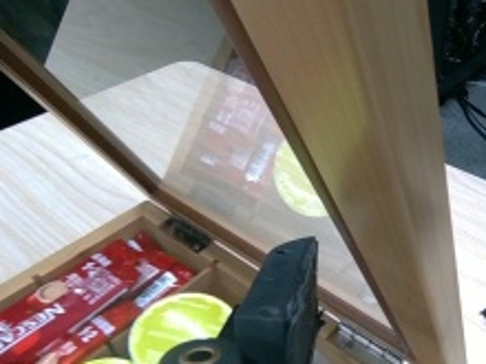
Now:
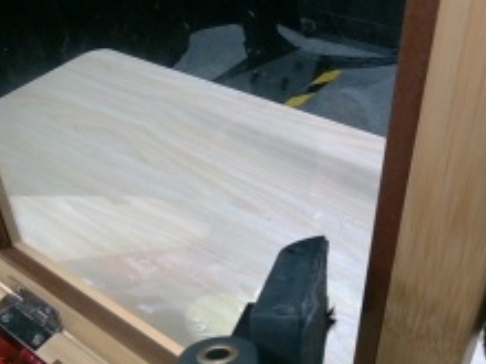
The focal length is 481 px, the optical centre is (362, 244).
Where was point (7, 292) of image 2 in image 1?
[170, 215]
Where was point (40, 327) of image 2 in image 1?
[199, 239]
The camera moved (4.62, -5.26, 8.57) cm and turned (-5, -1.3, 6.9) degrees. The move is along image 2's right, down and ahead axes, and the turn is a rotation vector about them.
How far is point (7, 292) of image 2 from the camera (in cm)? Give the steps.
Same point in image 1: (170, 215)
Lens distortion: small
Without the rotation = (170, 215) rotated by (5, 1.3, -6.9) degrees = (177, 196)
Parallax in x = 177 − 7 = 170 px
Pixels from centre = 177 − 362 = -185 px
Depth = (focal length × move right − pixels from centre × move ahead) ÷ parallax = (481 × 4.62 − (-185) × 8.57) ÷ 170 = (2222.22 − (-1585.45)) ÷ 170 = 3807.67 ÷ 170 = 22.4 cm
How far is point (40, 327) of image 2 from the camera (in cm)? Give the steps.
Same point in image 1: (199, 239)
Lens distortion: small
Without the rotation = (199, 239) rotated by (5, 1.3, -6.9) degrees = (209, 216)
Parallax in x = 209 − 40 = 169 px
Pixels from centre = 209 − 362 = -153 px
Depth = (focal length × move right − pixels from centre × move ahead) ÷ parallax = (481 × 4.62 − (-153) × 8.57) ÷ 169 = (2222.22 − (-1311.21)) ÷ 169 = 3533.43 ÷ 169 = 20.9 cm
